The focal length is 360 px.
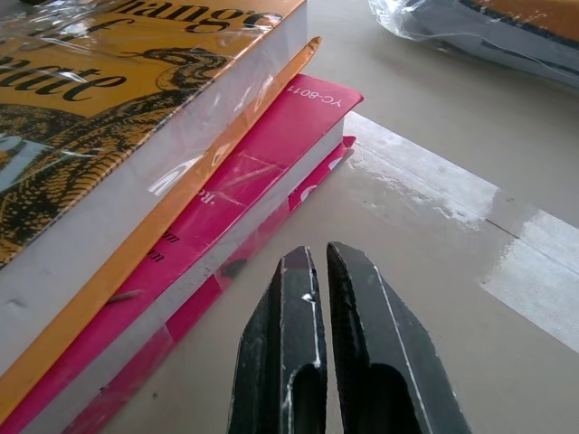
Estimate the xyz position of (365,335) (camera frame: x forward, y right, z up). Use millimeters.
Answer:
(60, 14, -20)

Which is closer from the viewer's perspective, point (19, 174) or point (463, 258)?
point (19, 174)

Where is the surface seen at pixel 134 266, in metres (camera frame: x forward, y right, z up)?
(0.104, -0.045, -0.015)

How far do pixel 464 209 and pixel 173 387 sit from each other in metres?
0.125

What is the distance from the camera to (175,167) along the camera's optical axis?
116 mm

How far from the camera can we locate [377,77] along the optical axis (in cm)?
21.3

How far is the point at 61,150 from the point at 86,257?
0.105 ft

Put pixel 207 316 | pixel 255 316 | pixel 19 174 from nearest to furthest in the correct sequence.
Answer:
pixel 255 316 < pixel 19 174 < pixel 207 316

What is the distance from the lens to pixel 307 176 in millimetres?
148

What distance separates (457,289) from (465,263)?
0.012 meters

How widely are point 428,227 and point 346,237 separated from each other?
33 mm

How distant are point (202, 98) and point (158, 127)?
20mm

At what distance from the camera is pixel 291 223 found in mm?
141

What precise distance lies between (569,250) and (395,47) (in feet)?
0.556

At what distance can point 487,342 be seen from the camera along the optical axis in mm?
108

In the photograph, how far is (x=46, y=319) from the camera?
0.090 meters

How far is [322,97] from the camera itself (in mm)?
154

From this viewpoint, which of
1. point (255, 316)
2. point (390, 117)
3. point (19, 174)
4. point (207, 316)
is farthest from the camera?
point (390, 117)

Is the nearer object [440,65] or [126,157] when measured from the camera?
[126,157]

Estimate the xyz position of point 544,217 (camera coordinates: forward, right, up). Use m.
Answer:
(0.138, 0.102, 0.000)

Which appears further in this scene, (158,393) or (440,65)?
(440,65)

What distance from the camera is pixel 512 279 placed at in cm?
12.1

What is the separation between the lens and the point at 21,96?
131 mm
